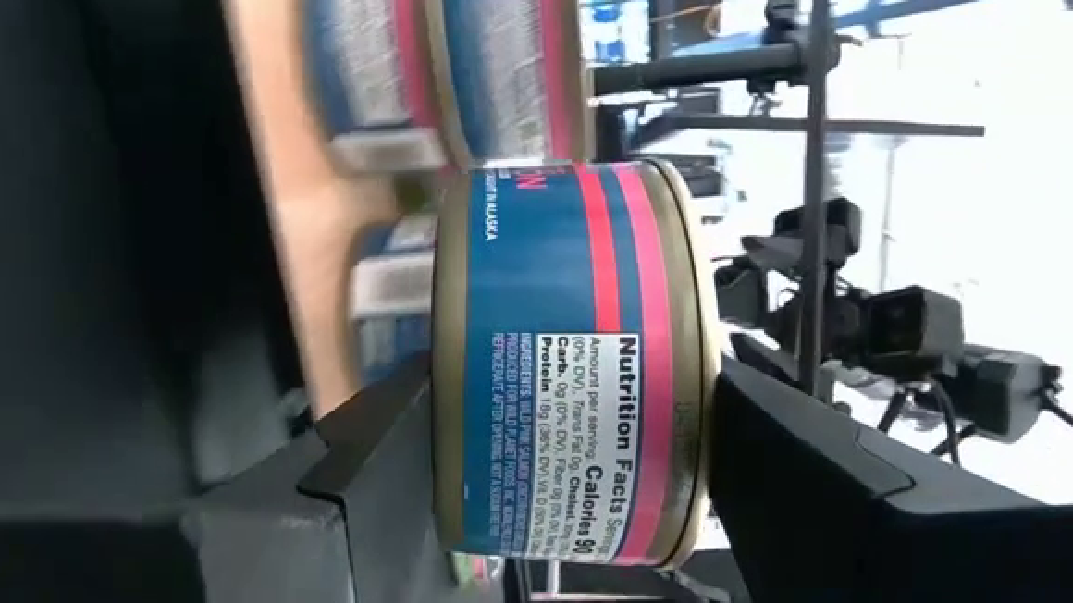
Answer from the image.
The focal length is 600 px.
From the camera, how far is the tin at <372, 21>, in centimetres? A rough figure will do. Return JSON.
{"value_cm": 17}
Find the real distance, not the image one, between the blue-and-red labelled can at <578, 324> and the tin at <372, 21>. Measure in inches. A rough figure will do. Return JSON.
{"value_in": 5}
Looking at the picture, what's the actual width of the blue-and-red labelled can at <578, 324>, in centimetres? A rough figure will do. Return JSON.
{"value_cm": 4}
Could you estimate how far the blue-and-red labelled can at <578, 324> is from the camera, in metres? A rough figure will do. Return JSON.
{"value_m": 0.09}
